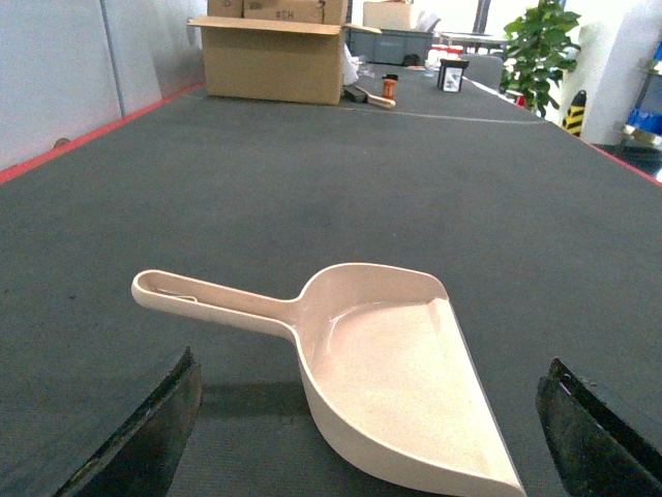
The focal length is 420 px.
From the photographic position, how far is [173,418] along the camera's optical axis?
0.286 ft

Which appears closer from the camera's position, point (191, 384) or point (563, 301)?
point (191, 384)

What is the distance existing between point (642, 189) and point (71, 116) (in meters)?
1.24

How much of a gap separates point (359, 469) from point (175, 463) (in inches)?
8.95

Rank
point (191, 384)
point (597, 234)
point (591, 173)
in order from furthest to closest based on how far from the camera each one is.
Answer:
point (591, 173), point (597, 234), point (191, 384)

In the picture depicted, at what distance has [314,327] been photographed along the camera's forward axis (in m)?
0.38

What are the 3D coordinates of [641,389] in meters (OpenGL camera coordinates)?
(0.261, -0.114, -0.360)

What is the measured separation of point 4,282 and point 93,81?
0.77 meters

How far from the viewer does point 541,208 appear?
72.2 centimetres

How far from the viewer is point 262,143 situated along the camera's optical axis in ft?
3.38

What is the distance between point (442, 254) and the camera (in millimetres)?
560

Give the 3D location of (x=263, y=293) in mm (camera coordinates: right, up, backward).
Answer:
(-84, -37, -451)

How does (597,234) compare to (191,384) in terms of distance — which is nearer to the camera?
(191,384)

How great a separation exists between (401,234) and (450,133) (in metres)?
0.70

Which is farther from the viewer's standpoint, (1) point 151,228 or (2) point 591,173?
(2) point 591,173

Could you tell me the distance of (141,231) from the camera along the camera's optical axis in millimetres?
576

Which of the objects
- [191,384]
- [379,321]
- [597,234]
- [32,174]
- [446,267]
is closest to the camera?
[191,384]

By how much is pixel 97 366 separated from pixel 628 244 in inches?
27.17

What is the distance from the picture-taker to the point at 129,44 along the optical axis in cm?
119.5

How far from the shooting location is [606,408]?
0.08m

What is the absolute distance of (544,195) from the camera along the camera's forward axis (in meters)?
0.78

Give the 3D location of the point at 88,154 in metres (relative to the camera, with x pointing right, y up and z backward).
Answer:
(-0.549, 0.227, -0.903)

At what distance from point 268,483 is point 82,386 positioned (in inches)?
6.92
